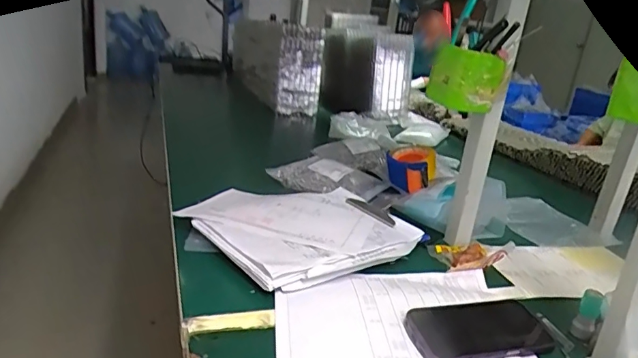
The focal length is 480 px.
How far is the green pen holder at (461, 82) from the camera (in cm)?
67.5
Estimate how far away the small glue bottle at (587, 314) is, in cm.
58.1
